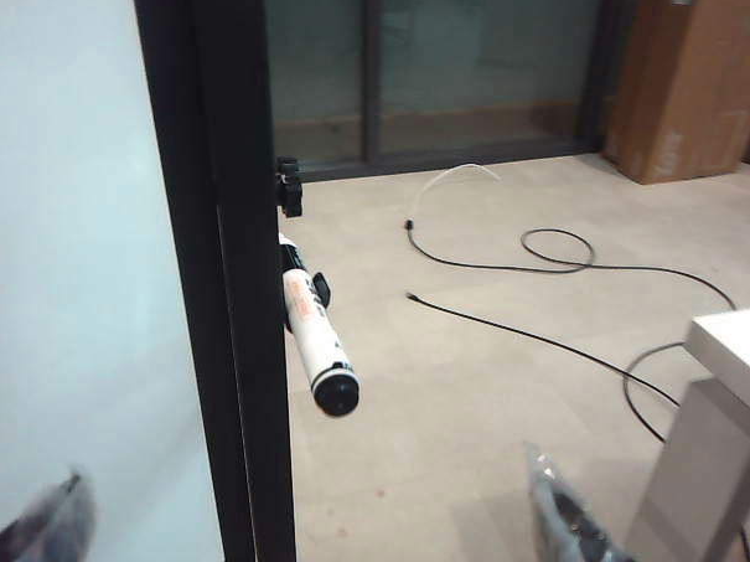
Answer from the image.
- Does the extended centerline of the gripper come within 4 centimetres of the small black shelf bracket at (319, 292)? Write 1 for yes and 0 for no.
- 0
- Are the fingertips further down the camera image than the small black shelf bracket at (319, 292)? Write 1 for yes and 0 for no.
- 1
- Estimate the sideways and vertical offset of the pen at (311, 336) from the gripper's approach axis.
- left by 1.1 centimetres; down by 4.7 centimetres
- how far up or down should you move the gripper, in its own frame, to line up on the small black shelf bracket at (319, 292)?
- down by 5.2 centimetres
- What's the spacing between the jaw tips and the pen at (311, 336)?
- approximately 10.7 centimetres
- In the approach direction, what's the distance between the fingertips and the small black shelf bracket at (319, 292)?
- approximately 13.3 centimetres
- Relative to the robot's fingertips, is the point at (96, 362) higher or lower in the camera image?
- higher
